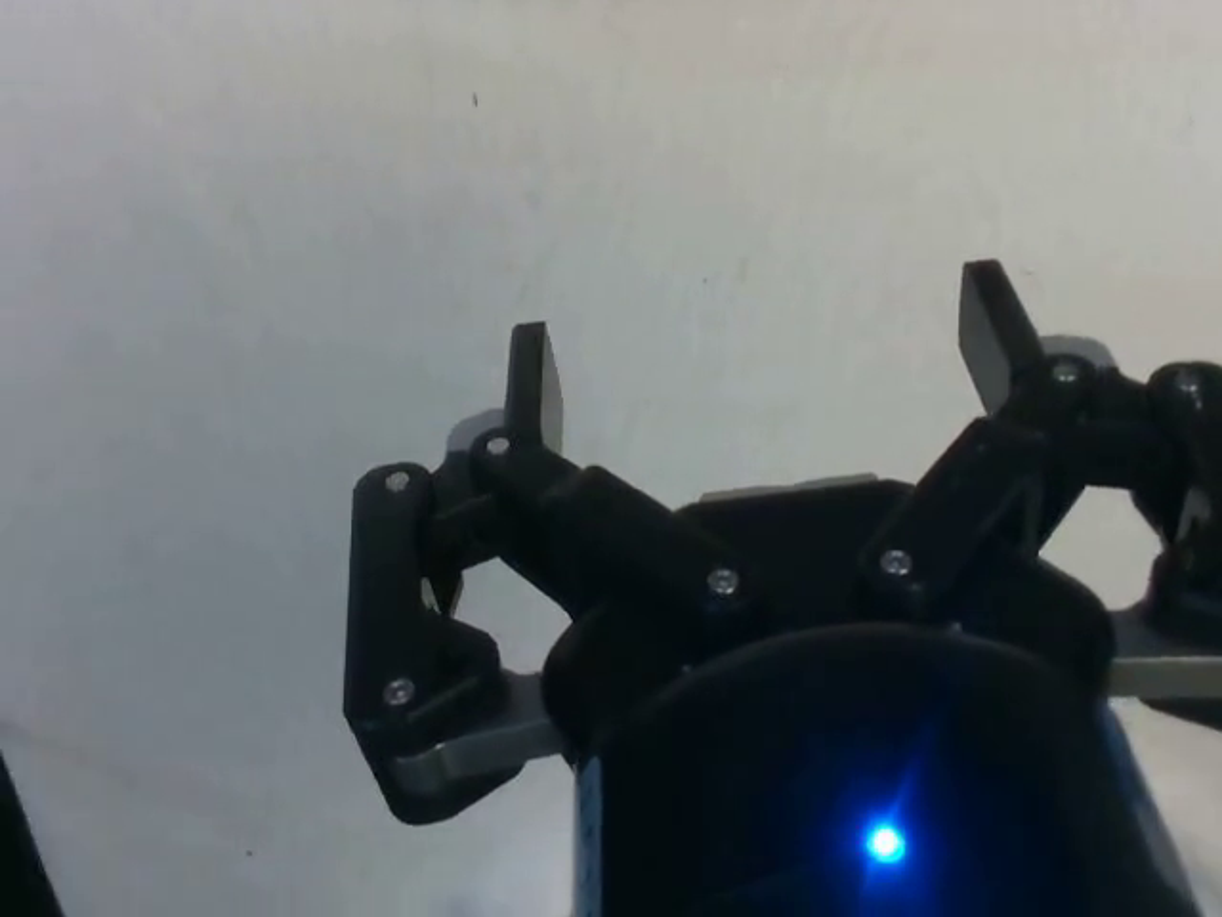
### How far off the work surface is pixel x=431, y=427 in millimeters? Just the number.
0

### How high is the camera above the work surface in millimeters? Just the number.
486

